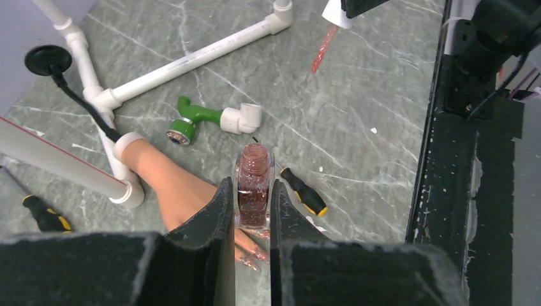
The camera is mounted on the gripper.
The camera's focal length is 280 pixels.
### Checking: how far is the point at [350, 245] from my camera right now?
About 1.4 in.

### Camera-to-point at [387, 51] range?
About 19.3 in.

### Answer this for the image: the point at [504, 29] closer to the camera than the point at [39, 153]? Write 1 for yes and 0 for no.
0

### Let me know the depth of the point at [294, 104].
About 18.2 in.

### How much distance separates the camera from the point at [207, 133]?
About 17.8 in.

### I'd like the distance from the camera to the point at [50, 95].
About 20.0 in.

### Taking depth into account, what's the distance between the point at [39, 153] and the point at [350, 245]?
About 11.8 in.

